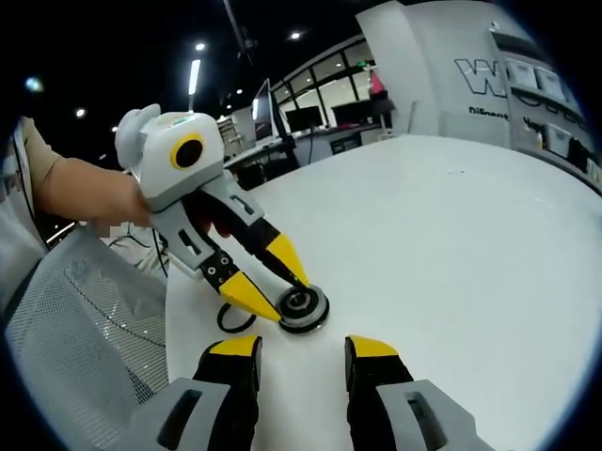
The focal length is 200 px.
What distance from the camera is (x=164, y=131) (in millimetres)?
89

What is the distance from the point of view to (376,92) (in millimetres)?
1725

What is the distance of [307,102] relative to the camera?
3.193 meters

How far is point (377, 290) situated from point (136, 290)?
32.0cm

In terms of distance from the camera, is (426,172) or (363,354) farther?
(426,172)

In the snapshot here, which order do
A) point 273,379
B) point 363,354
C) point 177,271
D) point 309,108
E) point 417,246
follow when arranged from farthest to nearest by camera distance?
point 309,108, point 177,271, point 417,246, point 273,379, point 363,354

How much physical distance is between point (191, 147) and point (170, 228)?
6.1 cm

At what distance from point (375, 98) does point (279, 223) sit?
235.1 cm

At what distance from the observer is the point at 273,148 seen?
0.642m

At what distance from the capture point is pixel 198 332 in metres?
0.166

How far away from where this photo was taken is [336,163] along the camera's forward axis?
560 mm

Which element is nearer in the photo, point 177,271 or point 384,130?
point 177,271

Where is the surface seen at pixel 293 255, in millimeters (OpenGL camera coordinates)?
(-7, -13, -157)

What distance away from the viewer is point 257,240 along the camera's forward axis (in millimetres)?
152

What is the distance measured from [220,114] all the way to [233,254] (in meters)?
4.323

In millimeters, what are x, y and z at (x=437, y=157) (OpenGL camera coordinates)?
(379, 229, -434)

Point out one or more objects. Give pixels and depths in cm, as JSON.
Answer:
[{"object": "wheel", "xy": [302, 307], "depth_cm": 14.3}]

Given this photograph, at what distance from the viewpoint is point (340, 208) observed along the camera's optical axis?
30.7 cm
